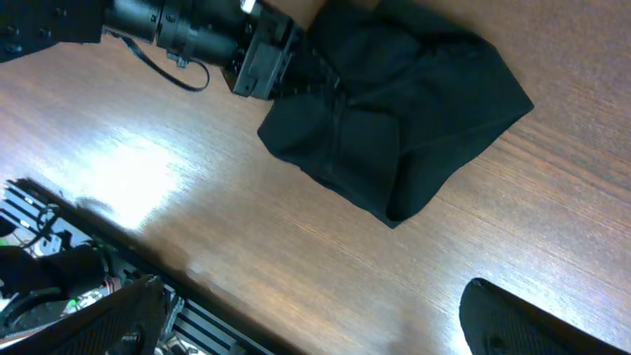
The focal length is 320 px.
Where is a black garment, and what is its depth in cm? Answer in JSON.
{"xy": [428, 98], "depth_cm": 30.7}
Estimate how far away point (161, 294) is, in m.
0.095
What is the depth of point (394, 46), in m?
0.304
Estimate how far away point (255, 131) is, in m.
0.376
